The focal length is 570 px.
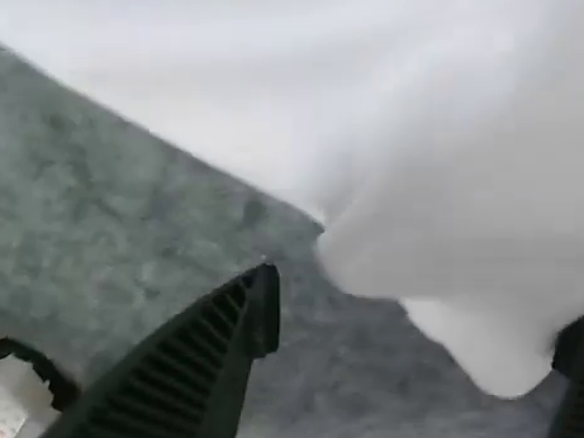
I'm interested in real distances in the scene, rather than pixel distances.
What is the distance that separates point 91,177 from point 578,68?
0.405 feet

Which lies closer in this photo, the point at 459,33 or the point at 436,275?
the point at 459,33

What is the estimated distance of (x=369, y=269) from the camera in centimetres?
15.3

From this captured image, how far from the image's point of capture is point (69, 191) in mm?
167

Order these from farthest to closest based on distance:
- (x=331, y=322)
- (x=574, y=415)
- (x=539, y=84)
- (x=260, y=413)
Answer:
(x=260, y=413)
(x=331, y=322)
(x=539, y=84)
(x=574, y=415)

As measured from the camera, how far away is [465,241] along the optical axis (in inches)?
5.24

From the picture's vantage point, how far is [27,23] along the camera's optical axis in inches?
5.13

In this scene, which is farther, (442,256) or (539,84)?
(442,256)

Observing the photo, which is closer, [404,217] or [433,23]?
[433,23]

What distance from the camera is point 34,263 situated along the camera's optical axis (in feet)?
0.651

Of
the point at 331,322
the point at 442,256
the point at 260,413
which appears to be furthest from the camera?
the point at 260,413

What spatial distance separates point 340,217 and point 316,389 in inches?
3.41

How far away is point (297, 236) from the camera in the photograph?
0.154m

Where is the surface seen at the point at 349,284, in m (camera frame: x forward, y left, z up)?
(0.161, -0.016, -0.018)

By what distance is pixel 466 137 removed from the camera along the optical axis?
0.118 metres

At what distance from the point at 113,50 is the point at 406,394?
0.457 ft

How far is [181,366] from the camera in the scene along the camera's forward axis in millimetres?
99

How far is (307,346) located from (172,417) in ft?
0.336

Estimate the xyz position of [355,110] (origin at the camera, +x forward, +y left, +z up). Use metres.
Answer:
(0.121, -0.014, 0.023)

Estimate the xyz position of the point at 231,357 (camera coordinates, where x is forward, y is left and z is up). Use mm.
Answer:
(105, 11, -25)

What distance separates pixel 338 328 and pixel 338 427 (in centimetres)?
6.3

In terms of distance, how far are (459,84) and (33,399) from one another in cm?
22.6

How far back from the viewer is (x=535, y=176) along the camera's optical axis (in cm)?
12.0
